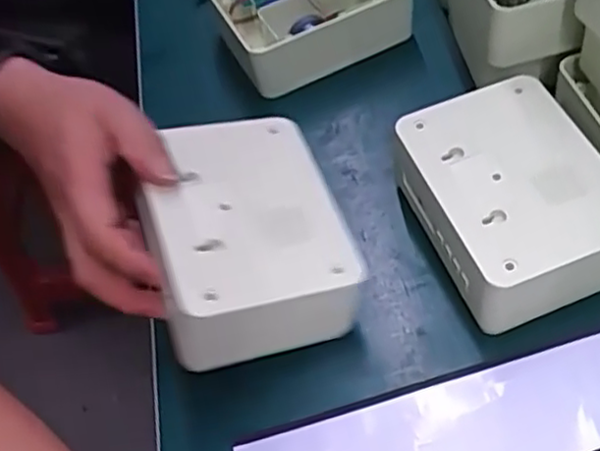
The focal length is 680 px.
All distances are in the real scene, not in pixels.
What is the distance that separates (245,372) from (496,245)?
0.526 ft

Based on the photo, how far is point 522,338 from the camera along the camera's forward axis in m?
0.394

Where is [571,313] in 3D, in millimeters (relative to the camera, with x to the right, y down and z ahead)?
(165, 54, 400)

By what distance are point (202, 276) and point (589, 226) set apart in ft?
0.695

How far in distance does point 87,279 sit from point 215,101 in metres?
0.287

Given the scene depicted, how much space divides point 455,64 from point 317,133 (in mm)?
151

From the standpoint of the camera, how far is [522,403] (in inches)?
14.58

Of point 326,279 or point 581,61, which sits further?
point 581,61

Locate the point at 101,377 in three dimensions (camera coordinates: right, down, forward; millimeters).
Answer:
(-360, 278, 1270)

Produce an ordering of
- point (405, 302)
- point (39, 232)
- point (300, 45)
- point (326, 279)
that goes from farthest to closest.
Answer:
1. point (39, 232)
2. point (300, 45)
3. point (405, 302)
4. point (326, 279)

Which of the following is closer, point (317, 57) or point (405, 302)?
point (405, 302)

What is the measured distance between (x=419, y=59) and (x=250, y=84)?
14.3cm

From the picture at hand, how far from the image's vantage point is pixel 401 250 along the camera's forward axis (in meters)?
0.440

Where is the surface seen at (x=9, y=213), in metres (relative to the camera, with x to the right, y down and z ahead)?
(-0.441, -0.018, 1.078)

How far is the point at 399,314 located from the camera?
416mm

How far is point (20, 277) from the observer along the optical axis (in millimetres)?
1174

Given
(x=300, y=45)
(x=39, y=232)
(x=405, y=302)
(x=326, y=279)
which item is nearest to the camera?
(x=326, y=279)

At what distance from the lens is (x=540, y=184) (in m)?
0.385

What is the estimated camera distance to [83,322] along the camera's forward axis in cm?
123.6

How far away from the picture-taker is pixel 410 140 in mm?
428

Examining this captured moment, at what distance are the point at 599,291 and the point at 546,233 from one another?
6.9 centimetres

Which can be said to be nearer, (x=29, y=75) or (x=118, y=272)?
(x=118, y=272)

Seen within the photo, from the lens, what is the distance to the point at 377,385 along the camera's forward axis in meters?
0.386
